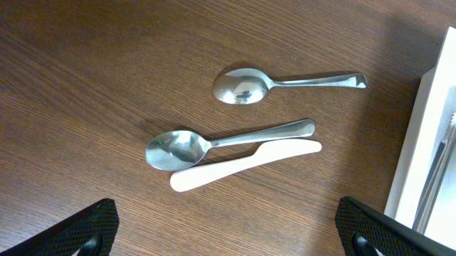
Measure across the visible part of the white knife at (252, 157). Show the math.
Real size ≈ 16.8 cm
Edge pixels: (170, 182), (312, 140)
Size in the image = √((312 − 170)² + (182 − 140)²) = 148 px
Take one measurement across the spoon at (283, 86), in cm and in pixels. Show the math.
Real size ≈ 19.0 cm
Edge pixels: (213, 86), (365, 86)
Size in the image = 365 − 213 = 152 px
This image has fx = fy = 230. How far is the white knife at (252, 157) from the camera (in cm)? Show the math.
Distance = focal length × real size / size in the image = 230 × 16.8 / 148 = 26.1 cm
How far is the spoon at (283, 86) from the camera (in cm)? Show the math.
Distance = focal length × real size / size in the image = 230 × 19.0 / 152 = 28.8 cm
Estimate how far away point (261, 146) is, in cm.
26.3
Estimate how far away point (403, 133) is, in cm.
28.5
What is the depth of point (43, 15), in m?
0.264
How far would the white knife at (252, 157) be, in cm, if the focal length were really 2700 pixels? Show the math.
Distance = focal length × real size / size in the image = 2700 × 16.8 / 148 = 306.5 cm
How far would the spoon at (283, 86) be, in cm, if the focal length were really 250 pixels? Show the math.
Distance = focal length × real size / size in the image = 250 × 19.0 / 152 = 31.2 cm
